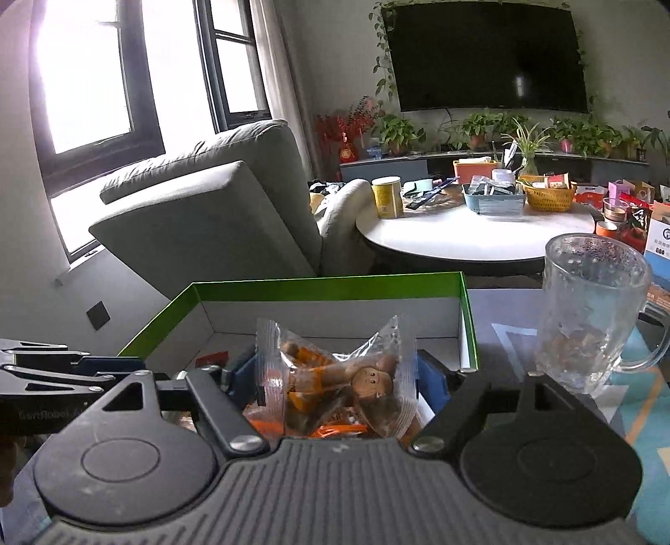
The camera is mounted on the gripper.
What's the range from the camera to the spot at (490, 193)? Use a full sentence.
Answer:
The spot at (490, 193) lies at roughly 79.1 centimetres from the camera.
Tell me the distance from the camera to the spot at (191, 48). Use a full sentence.
Answer:
The camera is separated from the spot at (191, 48) by 138.9 centimetres.
What is the Euclidean distance between the spot at (557, 172) and the spot at (191, 48)? Reply in plain English.
Answer:
Straight-line distance, the spot at (557, 172) to the spot at (191, 48): 270.1 centimetres.
Which one is closer up, the spot at (153, 278) or the spot at (421, 333)? Use a full sentence.
Answer:
In the comparison between the spot at (153, 278) and the spot at (421, 333), the closer to the camera is the spot at (421, 333).
From this vantage point, how far off is the spot at (467, 385)? Use a full sentence.
Answer:
In this image, the depth of the spot at (467, 385) is roughly 8.3 centimetres.
In three-dimensional space, how far apart are the spot at (467, 385) and the spot at (421, 333)? Use a full sentence.
Answer:
The distance of the spot at (467, 385) from the spot at (421, 333) is about 19.8 centimetres.
